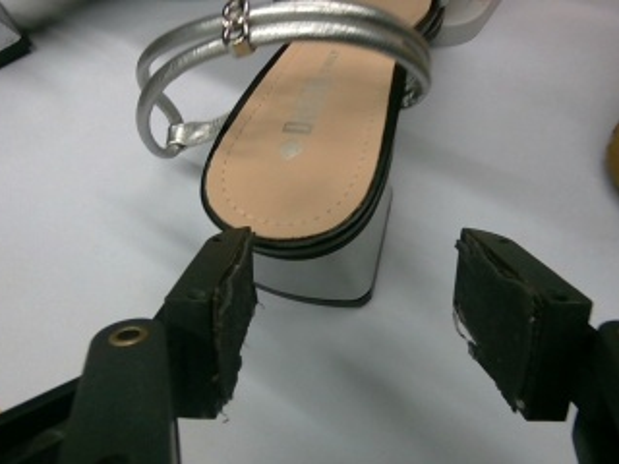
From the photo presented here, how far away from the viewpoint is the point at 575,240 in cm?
15.7

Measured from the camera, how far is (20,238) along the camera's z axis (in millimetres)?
180

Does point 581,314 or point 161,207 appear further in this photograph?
point 161,207

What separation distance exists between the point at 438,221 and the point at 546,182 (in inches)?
1.95

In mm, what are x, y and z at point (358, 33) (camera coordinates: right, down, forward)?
(13, -53, 112)

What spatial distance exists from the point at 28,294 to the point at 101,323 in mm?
36

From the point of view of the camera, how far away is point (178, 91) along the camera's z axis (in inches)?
8.52

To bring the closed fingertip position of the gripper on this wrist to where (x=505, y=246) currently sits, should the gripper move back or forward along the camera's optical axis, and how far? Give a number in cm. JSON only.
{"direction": "back", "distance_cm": 2.7}

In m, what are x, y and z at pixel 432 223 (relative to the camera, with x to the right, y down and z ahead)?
(0.049, -0.003, 0.167)

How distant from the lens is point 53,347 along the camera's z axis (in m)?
0.156

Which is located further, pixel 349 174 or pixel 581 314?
pixel 349 174

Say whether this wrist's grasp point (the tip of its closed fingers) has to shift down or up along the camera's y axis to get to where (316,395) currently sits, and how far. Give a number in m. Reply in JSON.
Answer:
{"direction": "down", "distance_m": 0.046}

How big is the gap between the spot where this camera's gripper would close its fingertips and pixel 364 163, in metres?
0.032

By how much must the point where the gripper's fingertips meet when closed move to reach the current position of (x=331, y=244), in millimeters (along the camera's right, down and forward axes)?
(-5, -5, 3)

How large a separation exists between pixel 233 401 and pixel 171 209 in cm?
8.4

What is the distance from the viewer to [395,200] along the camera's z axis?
0.569 feet

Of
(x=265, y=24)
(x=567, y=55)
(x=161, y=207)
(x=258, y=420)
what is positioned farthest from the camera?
(x=567, y=55)

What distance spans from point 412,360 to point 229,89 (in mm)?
156

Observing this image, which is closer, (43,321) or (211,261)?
(211,261)

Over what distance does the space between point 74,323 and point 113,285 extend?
0.063 feet

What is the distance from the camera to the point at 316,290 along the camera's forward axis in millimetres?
150

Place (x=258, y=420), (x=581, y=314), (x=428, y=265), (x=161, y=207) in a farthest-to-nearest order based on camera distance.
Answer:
(x=161, y=207), (x=428, y=265), (x=258, y=420), (x=581, y=314)

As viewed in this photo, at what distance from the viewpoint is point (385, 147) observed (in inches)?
4.94

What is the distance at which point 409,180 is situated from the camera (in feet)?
0.582

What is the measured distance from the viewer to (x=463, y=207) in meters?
0.169

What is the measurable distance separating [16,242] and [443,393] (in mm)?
181

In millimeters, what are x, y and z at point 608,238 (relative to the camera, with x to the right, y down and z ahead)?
(114, 3, 156)
